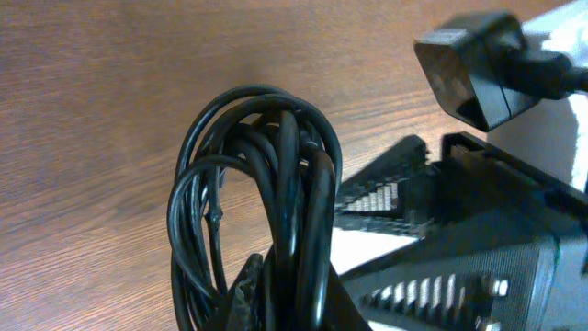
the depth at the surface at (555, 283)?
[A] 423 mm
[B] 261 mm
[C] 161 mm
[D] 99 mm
[D] 99 mm
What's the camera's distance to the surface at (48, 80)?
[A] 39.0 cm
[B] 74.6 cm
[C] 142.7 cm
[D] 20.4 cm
[D] 20.4 cm
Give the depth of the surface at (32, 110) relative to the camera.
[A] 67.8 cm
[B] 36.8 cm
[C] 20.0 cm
[C] 20.0 cm
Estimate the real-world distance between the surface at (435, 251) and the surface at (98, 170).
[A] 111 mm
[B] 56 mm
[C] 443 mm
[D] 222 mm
[D] 222 mm
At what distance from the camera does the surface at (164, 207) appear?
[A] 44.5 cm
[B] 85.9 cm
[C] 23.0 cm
[C] 23.0 cm
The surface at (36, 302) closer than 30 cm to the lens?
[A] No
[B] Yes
[B] Yes
